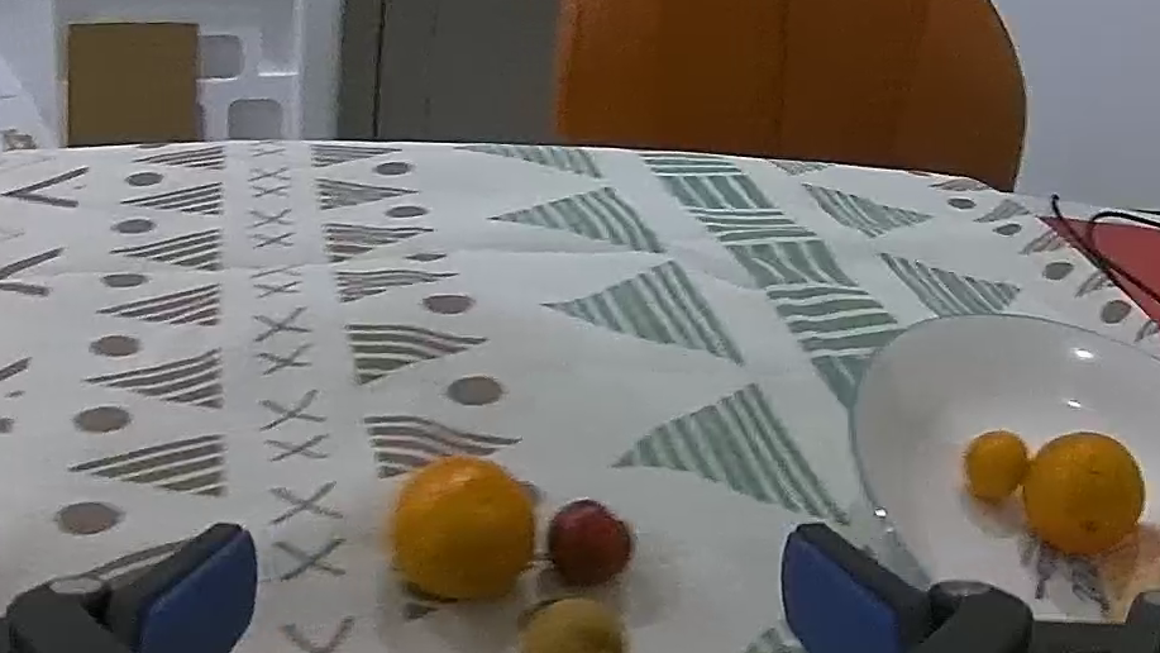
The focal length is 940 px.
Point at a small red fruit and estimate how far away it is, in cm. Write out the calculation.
Pixel: (586, 539)
Edges: (555, 513), (616, 574)
Size in the image = √((616 - 555)² + (574 - 513)²) = 86 px
Real size ≈ 2.4 cm
Depth = focal length × real size / size in the image = 940 × 2.4 / 86 = 26.2 cm
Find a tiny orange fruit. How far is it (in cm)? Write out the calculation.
Pixel: (459, 510)
Edges: (391, 528), (534, 528)
Size in the image = 534 - 391 = 143 px
Real size ≈ 3.8 cm
Depth = focal length × real size / size in the image = 940 × 3.8 / 143 = 25.0 cm
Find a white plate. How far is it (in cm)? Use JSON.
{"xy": [945, 379], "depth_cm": 32.3}
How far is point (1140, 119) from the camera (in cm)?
96.7
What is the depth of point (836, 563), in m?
0.120
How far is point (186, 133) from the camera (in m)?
1.609
